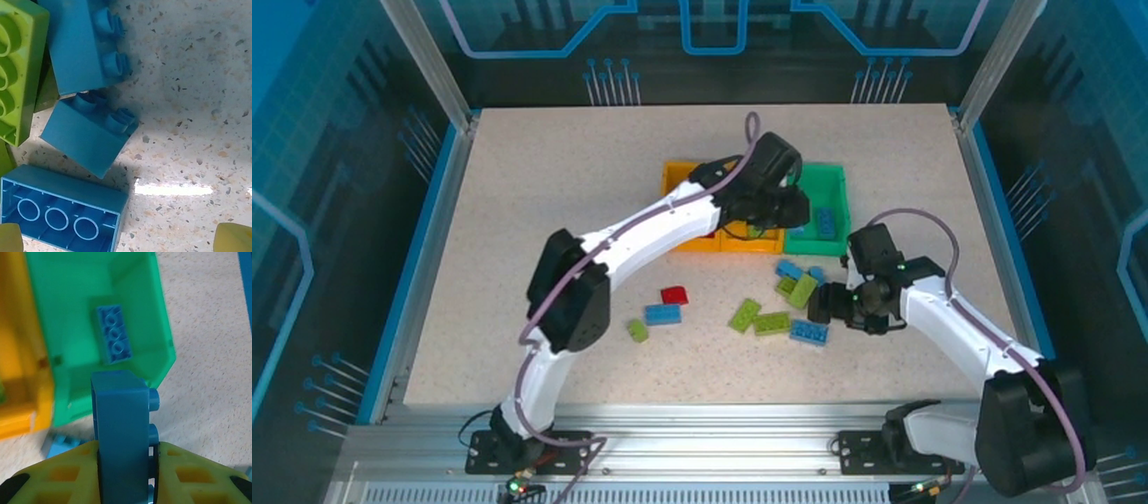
depth of the upturned blue lego near <65, 213>
Reply in plain English.
Along the camera's viewing axis, the upturned blue lego near <65, 213> is 125 mm out.
Range to the spot at pixel <143, 212>? Reply in plain English.
The spot at pixel <143, 212> lies at roughly 142 mm from the camera.
How far does the spot at pixel <54, 6> lie from the point of view of this shot? Reply in plain English.
The spot at pixel <54, 6> lies at roughly 96 mm from the camera.
Depth check: which is nearer the camera, the spot at pixel <179, 236> or the spot at pixel <178, 14>? Reply in plain English.
Looking at the spot at pixel <179, 236> and the spot at pixel <178, 14>, the camera sits closer to the spot at pixel <178, 14>.
What depth does the camera see the spot at pixel <131, 27> at? Reply in plain English.
From where the picture was taken, the spot at pixel <131, 27> is about 122 mm away.
How far into the scene is the spot at pixel <52, 71>, counting from the camera? Reply in plain English.
The spot at pixel <52, 71> lies at roughly 111 mm from the camera.
Quick one: depth of the spot at pixel <100, 48>? Reply in plain English.
Seen from the camera, the spot at pixel <100, 48> lies at a depth of 99 mm.
